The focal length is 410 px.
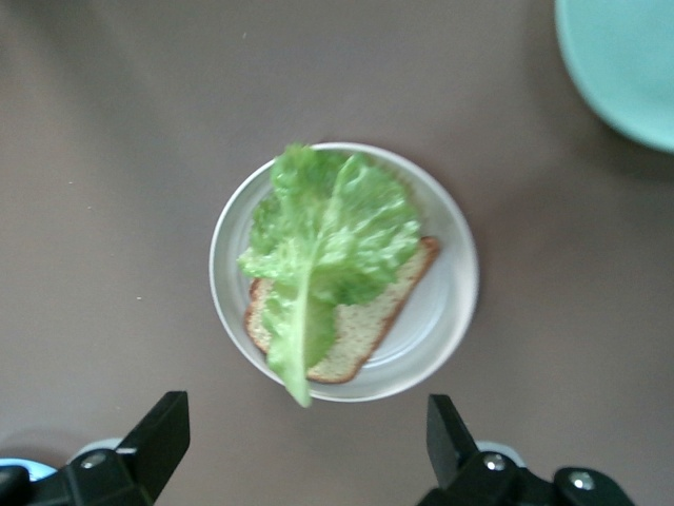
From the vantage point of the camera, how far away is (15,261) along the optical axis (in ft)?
1.220

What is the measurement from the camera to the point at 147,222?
34.2 cm

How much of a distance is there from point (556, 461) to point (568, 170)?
23.9 centimetres

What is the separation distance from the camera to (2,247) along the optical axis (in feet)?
1.215

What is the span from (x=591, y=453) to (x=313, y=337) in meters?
0.253

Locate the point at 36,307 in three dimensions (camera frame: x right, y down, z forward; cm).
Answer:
(-28.6, 4.9, 38.0)

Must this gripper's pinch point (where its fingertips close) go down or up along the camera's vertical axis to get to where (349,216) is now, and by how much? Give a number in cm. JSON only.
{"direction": "up", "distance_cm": 8.6}

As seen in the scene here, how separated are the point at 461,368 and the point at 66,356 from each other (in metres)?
0.367

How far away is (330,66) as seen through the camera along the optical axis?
29.2 centimetres

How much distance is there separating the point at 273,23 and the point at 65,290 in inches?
11.64

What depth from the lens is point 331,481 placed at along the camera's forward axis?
377mm

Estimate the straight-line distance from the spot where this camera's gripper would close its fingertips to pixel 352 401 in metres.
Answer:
0.173

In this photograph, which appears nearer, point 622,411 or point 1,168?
point 622,411

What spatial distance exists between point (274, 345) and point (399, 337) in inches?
3.98

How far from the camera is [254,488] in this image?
39.3 centimetres

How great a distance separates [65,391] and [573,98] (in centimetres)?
50.7

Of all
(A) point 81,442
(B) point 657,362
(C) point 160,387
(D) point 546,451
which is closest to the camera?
(B) point 657,362

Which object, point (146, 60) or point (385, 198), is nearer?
point (385, 198)

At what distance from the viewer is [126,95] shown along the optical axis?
1.048 ft

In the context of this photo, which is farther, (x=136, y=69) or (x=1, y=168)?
(x=1, y=168)

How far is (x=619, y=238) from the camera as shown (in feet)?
0.946

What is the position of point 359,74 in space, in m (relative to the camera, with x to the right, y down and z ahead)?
(0.014, -0.129, 0.290)

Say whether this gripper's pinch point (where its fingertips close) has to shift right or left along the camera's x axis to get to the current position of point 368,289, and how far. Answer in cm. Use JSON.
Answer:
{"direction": "right", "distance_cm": 3.1}

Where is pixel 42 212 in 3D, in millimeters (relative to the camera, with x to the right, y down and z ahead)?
(-262, -37, 355)

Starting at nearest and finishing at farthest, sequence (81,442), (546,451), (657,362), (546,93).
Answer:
(546,93), (657,362), (546,451), (81,442)

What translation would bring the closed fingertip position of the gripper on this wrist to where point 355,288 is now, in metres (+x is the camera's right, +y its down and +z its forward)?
(0.022, -0.036, 0.123)

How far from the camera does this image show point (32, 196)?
35.3 centimetres
